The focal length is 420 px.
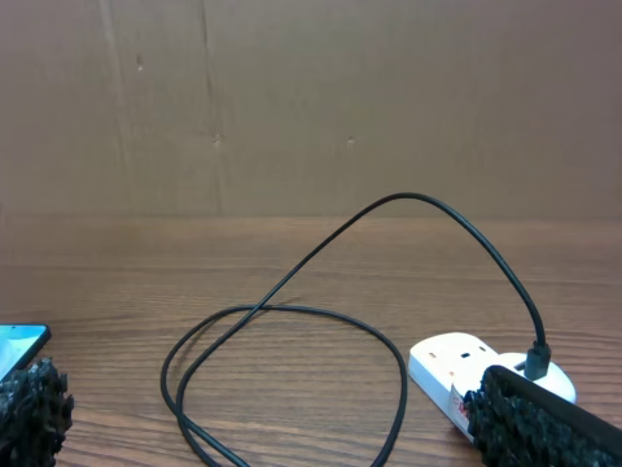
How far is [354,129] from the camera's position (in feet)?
1.914

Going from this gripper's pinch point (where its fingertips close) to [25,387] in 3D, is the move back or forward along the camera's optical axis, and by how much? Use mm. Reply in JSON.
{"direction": "back", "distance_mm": 20}

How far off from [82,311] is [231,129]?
0.314 m

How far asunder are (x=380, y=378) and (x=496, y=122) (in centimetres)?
39.2

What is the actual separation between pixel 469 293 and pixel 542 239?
180 millimetres

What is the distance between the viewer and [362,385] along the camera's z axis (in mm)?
337

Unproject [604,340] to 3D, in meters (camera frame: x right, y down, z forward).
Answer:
(0.256, 0.094, 0.388)

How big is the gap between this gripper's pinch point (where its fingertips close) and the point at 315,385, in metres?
0.257

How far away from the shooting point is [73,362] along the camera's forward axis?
1.168 ft

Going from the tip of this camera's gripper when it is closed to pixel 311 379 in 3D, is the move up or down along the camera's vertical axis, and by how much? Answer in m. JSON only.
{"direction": "down", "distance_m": 0.084}

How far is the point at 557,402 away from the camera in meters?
0.077

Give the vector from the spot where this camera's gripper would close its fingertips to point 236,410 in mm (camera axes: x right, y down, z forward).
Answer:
(-48, 99, 220)

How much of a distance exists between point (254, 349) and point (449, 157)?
384 millimetres

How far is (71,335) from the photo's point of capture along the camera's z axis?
0.391 meters

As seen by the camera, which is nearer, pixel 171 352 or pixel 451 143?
pixel 171 352

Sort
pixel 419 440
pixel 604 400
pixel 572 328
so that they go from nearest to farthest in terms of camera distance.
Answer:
pixel 419 440 < pixel 604 400 < pixel 572 328

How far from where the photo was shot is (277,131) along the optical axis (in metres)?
0.591

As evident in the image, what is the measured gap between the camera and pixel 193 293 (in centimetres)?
45.5

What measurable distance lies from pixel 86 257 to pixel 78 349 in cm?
19.5

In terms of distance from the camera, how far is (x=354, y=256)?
524 mm

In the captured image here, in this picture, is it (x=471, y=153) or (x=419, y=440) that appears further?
(x=471, y=153)

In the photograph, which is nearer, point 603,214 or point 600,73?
point 600,73

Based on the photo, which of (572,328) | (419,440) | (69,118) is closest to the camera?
(419,440)

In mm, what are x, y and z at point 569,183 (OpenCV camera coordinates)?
(349, -68, 597)

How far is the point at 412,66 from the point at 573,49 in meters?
0.187

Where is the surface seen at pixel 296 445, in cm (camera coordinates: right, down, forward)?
(-1.1, 14.6, 28.8)

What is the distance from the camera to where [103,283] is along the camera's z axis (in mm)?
473
